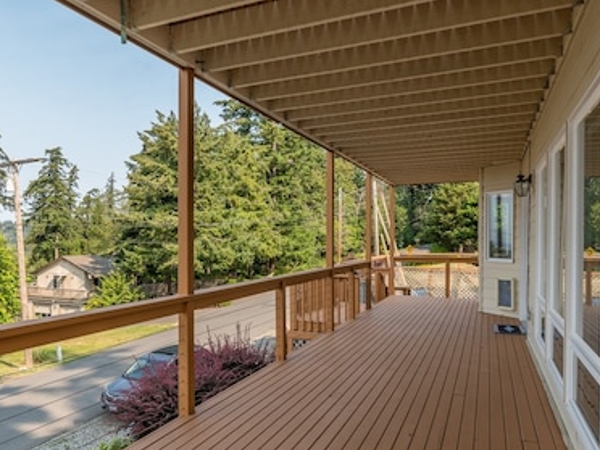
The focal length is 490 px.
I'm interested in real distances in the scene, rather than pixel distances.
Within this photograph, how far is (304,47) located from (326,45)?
0.18 meters

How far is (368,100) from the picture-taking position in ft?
17.0

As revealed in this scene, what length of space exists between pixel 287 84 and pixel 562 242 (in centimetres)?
272

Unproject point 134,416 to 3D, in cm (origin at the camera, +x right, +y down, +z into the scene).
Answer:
(-190, 221, 533)

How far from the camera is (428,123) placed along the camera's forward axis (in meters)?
6.02

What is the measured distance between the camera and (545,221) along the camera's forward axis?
4792mm

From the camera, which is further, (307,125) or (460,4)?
(307,125)

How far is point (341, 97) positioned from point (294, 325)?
11.4ft

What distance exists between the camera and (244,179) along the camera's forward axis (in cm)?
2507

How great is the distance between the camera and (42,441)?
7.22m

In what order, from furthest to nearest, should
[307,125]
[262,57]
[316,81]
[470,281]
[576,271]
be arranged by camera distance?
[470,281] → [307,125] → [316,81] → [262,57] → [576,271]

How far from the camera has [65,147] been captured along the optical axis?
30.4 m

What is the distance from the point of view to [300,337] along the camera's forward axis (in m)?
7.07

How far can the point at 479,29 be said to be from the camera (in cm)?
368

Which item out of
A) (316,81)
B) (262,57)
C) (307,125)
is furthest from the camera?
(307,125)

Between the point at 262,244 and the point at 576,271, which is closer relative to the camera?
the point at 576,271

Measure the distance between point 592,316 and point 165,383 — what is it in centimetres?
425

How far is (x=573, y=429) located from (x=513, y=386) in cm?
140

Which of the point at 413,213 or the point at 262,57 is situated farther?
the point at 413,213

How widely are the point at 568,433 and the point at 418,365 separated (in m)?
2.03

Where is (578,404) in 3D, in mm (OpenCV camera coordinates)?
(1705, 1111, 3054)

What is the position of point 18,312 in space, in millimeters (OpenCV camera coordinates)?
(-12713, 3934, 20968)

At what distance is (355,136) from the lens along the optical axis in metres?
6.76
